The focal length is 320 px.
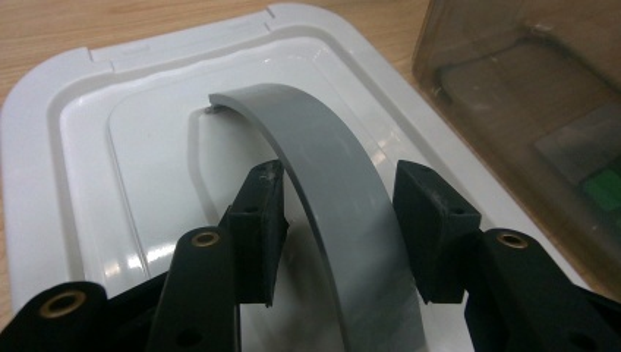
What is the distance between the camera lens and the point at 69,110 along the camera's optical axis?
14.3 cm

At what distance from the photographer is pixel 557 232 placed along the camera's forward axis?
134mm

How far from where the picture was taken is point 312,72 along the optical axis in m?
0.170

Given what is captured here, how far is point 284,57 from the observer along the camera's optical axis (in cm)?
17.4

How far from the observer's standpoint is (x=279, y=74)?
167 mm

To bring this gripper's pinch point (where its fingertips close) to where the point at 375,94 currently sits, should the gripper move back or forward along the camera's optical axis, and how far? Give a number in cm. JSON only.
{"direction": "forward", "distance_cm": 5.0}

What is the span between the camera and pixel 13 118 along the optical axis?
5.37 inches

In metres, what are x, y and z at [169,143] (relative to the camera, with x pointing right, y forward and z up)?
(-0.062, 0.139, 0.015)

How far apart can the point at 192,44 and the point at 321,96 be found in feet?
0.246

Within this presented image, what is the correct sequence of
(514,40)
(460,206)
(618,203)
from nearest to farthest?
(460,206) → (618,203) → (514,40)

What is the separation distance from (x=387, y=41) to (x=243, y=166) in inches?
4.71

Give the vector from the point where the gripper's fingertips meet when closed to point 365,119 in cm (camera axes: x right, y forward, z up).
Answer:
(1.7, 4.3, 3.5)

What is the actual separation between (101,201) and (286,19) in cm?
13.4

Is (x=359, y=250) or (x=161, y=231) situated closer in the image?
(x=359, y=250)

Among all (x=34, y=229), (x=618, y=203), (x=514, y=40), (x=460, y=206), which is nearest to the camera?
(x=460, y=206)

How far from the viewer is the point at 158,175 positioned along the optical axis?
131 mm

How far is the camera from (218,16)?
0.187 metres

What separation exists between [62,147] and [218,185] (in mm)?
69

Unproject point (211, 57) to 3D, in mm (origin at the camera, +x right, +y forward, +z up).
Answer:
(-53, 169, 63)

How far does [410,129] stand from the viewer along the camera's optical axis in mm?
153

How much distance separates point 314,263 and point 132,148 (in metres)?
0.092

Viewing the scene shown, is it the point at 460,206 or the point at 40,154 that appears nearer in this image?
the point at 460,206

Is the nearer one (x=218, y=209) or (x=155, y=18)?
(x=218, y=209)

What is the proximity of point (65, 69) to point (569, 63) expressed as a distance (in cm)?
24.3

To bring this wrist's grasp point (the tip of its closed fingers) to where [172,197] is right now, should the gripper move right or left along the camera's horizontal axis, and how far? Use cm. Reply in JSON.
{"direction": "left", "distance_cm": 6.5}

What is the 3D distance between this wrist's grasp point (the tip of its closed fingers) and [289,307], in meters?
0.042

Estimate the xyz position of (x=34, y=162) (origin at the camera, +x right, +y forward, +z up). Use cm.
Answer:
(-11.2, 12.7, 0.6)
